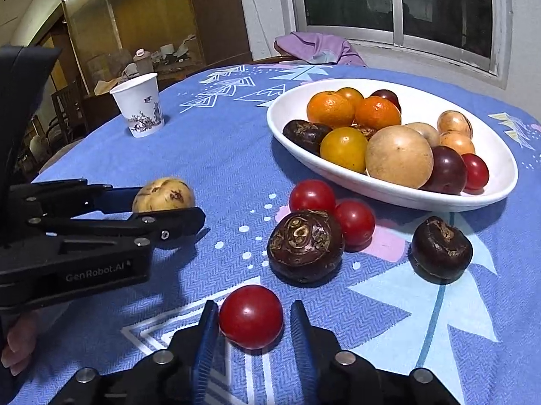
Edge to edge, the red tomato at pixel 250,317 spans 2.9 cm.
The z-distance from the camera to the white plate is 25.5 cm.
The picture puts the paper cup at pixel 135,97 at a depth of 29.0 cm.
